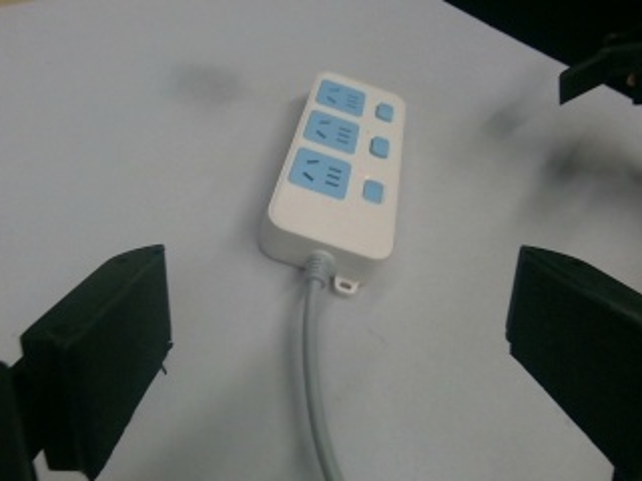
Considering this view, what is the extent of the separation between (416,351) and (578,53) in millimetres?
627

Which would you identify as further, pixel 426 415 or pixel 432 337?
pixel 432 337

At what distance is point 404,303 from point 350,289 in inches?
1.33

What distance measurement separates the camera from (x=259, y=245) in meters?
0.246

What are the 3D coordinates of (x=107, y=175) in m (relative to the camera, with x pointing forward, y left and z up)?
(0.248, 0.126, 0.038)

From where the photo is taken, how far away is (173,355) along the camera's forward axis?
0.642 feet

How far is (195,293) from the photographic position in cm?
21.7

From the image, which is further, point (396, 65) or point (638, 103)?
point (396, 65)

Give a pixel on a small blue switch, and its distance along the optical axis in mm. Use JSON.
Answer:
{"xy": [382, 147], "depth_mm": 282}

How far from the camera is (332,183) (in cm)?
25.1

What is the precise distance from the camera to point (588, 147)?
1.383 feet

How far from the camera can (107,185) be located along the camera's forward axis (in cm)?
24.4

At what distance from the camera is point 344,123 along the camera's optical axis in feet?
0.951

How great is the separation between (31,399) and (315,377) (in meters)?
0.147

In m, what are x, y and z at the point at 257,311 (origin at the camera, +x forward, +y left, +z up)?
(0.221, 0.033, -0.036)

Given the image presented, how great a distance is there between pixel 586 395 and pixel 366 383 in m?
0.145

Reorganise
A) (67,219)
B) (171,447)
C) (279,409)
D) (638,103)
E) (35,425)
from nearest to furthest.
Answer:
(35,425) → (171,447) → (279,409) → (67,219) → (638,103)

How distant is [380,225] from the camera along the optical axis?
242 millimetres
